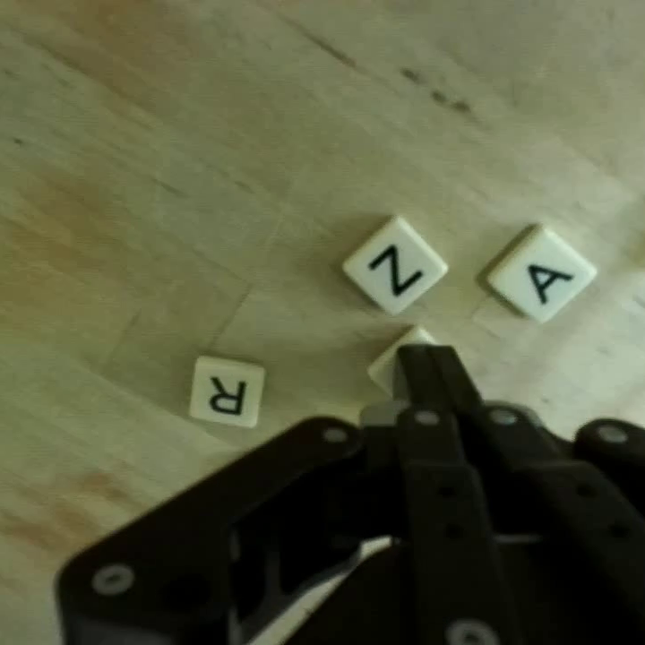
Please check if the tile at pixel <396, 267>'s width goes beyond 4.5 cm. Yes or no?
No.
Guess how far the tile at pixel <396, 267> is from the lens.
That's 15.9 cm.
